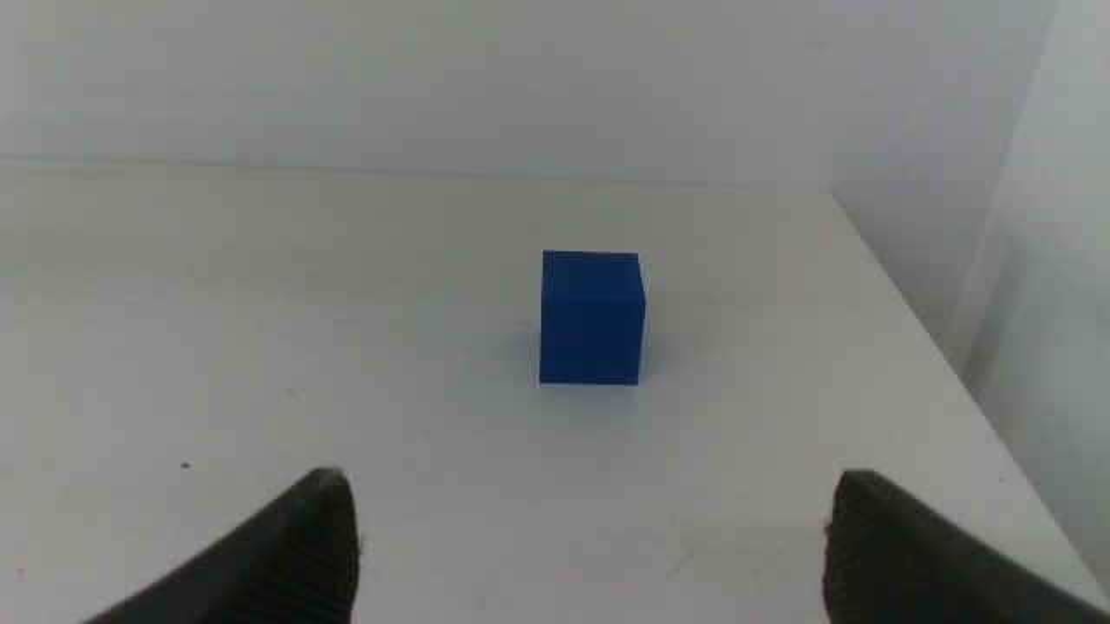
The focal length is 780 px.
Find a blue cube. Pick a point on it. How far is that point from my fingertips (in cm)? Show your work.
Where the fingertips would meet: pixel (591, 527), depth ~ 11.9 cm
Blue cube: pixel (595, 302), depth ~ 37.4 cm
Forward = object depth - fingertip depth = 37.4 - 11.9 = 25.5 cm
Right of the fingertips ~ 1.8 cm
Down from the fingertips ~ -3.9 cm
Total distance = sqrt(forward**2 + right**2 + down**2) = sqrt(25.5**2 + 1.8**2 + (-3.9)**2) = 25.9 cm
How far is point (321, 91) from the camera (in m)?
0.62
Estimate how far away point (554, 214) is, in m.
0.59
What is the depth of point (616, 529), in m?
0.32
